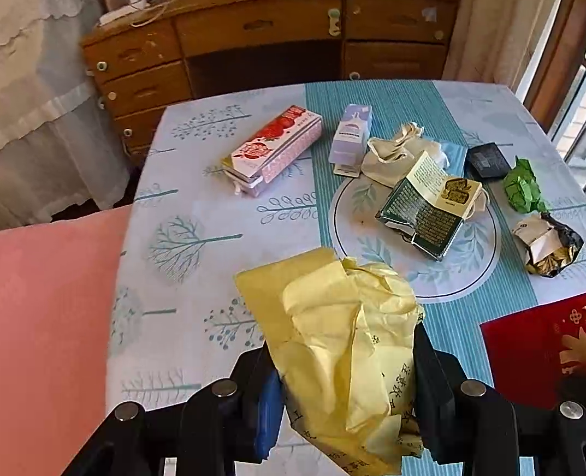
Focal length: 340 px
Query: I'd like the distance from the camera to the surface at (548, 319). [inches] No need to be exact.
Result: 5
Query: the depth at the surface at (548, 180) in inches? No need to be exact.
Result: 15
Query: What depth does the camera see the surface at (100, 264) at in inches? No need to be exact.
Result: 21
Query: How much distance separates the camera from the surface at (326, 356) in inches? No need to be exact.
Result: 4
